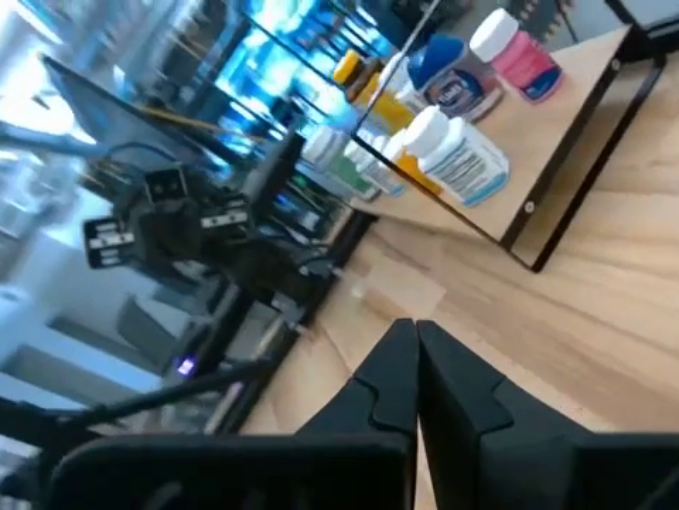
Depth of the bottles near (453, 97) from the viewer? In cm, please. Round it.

Roughly 47 centimeters from the viewpoint.

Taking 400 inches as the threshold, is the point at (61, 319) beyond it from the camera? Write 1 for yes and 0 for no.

0

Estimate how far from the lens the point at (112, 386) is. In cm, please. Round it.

Roughly 402 centimeters.

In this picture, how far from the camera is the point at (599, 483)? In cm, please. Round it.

It's 3 centimeters away.

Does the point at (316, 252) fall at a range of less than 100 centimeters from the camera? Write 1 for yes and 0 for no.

1

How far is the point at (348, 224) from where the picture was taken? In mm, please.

Looks like 785 millimeters.

